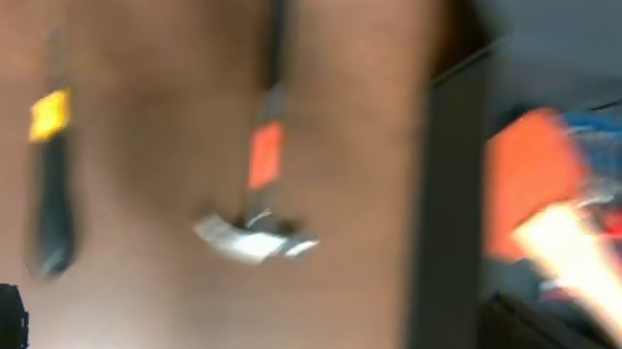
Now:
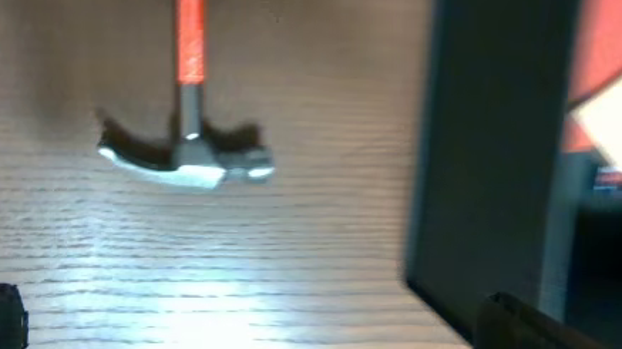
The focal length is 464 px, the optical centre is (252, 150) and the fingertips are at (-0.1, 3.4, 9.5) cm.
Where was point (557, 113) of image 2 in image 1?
[480, 230]
